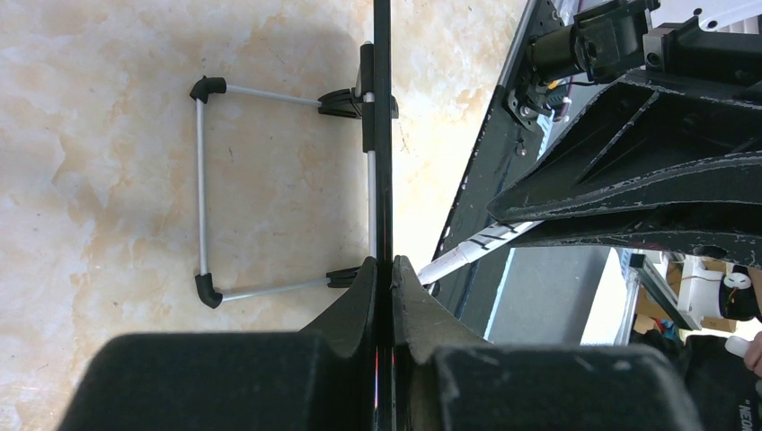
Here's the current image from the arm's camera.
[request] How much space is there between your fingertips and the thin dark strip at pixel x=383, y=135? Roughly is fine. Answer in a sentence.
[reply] I'd put it at 50 millimetres.
